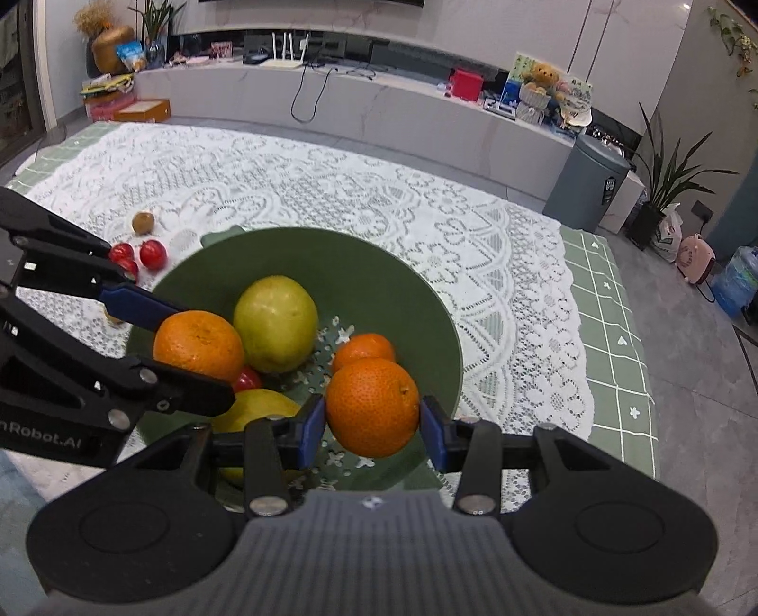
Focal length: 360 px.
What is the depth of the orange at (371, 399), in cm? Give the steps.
Real size ≈ 4.2 cm
Endpoints: (371, 358), (373, 457)
Size in pixels = √((373 − 371)² + (457 − 358)²) = 99 px
Distance from the camera = focal length × real size / size in pixels = 360 × 4.2 / 99 = 15.3 cm
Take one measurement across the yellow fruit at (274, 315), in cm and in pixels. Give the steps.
Real size ≈ 6.8 cm
Endpoints: (262, 278), (293, 369)
Size in pixels = √((293 − 262)² + (369 − 278)²) = 96 px
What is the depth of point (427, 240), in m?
0.402
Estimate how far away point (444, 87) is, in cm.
138.0
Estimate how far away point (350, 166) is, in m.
0.493
